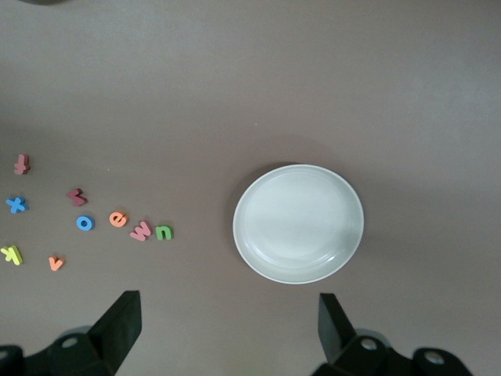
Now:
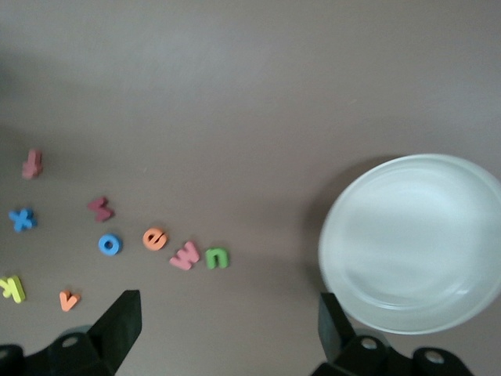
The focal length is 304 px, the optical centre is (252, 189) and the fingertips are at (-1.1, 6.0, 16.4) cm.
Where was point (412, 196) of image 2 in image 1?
[298, 190]
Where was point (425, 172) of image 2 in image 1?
[307, 175]
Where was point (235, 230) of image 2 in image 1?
[176, 213]
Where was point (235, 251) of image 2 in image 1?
[176, 227]
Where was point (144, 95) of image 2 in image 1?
[105, 114]
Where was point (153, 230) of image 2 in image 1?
[117, 213]
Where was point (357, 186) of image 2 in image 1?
[258, 184]
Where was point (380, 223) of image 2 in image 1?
[277, 209]
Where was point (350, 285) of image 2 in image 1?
[258, 252]
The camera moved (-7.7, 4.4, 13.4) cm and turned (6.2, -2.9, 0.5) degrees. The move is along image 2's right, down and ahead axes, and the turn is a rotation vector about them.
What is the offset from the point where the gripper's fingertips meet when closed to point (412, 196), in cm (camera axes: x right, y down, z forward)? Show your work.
Same point in image 1: (298, 190)
Lens distortion: small
Corrected for the turn = (298, 190) rotated by (-6.2, 2.9, -0.5) degrees = (314, 223)
Parallax in x = 314 - 412 = -98 px
Pixels from centre = 314 - 252 = 62 px
Depth = (focal length × move right - pixels from centre × move ahead) / parallax = (304 × (-7.7) - 62 × 13.4) / (-98) = (-2340.8 - 830.8) / (-98) = -3171.6 / (-98) = 32.4 cm
Right of the camera = (x - centre x) × depth / focal length = (412 - 252) × 32.4 / 304 = 17.1 cm
Down from the camera = (y - centre y) × depth / focal length = (196 - 189) × 32.4 / 304 = 0.7 cm
Offset = (right, down, depth) - fingertips = (17.1, 0.7, 32.4) - (-1.1, 6.0, 16.4) = (18.2, -5.3, 16.0) cm
Would closing now pinch that exact spot? no
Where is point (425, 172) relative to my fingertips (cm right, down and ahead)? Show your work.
Same point in image 1: (307, 175)
Lens distortion: small
Corrected for the turn = (307, 175) rotated by (-6.2, 2.9, -0.5) degrees = (323, 207)
Parallax in x = 323 - 425 = -102 px
Pixels from centre = 323 - 252 = 71 px
Depth = (focal length × move right - pixels from centre × move ahead) / parallax = (304 × (-7.7) - 71 × 13.4) / (-102) = (-2340.8 - 951.4) / (-102) = -3292.2 / (-102) = 32.3 cm
Right of the camera ≈ 18.6 cm
Down from the camera ≈ -1.8 cm
Offset = (right, down, depth) - fingertips = (18.6, -1.8, 32.3) - (-1.1, 6.0, 16.4) = (19.7, -7.8, 15.9) cm
Would closing now pinch that exact spot? no
